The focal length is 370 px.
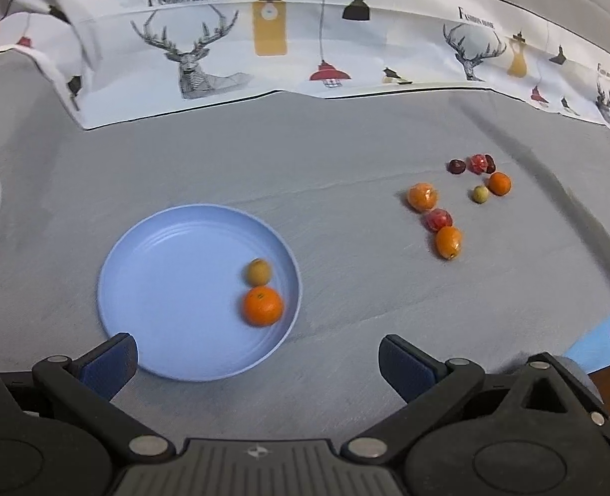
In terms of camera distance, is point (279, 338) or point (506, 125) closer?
point (279, 338)

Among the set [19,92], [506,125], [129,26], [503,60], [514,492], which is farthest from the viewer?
[503,60]

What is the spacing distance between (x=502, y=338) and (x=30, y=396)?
1.421 feet

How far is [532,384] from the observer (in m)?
0.079

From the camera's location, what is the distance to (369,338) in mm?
357

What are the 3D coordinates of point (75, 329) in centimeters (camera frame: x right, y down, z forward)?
(-20.6, 7.6, 28.6)

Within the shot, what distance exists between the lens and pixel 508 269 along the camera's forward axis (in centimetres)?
43.8

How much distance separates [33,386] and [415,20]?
0.791 m

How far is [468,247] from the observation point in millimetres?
450

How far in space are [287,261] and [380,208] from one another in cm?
15.9

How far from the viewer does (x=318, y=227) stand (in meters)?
0.430

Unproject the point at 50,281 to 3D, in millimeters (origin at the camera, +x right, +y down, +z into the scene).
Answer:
(-241, 33, 295)

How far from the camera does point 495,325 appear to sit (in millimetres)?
386

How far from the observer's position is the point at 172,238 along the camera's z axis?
378 mm

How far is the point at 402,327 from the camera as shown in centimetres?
36.8

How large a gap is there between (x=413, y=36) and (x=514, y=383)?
0.748 metres

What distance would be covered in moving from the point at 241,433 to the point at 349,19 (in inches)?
26.60

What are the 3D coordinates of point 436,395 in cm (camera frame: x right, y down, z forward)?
(3.2, 3.5, 8.0)

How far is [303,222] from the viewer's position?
43.3cm

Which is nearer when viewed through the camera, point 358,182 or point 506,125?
point 358,182

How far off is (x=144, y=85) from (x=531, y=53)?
881mm

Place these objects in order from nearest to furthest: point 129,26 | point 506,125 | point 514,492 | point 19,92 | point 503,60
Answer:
point 514,492 < point 19,92 < point 129,26 < point 506,125 < point 503,60
